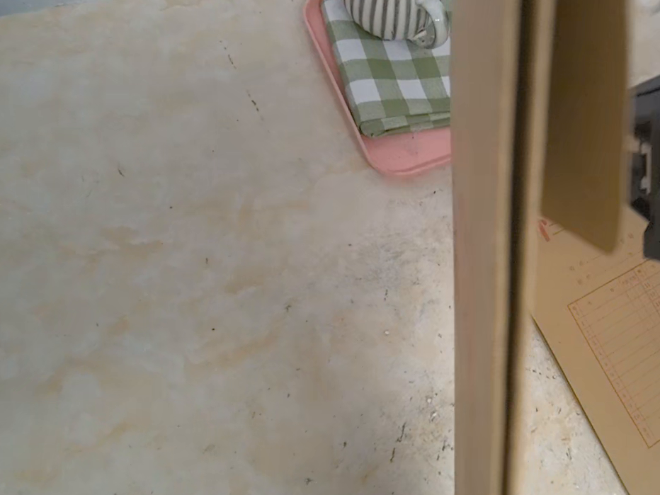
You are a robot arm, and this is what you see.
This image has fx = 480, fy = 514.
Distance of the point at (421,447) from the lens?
About 14.4 inches from the camera.
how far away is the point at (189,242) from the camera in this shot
It's roughly 17.3 inches from the lens.
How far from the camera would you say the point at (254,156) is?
Approximately 18.4 inches.
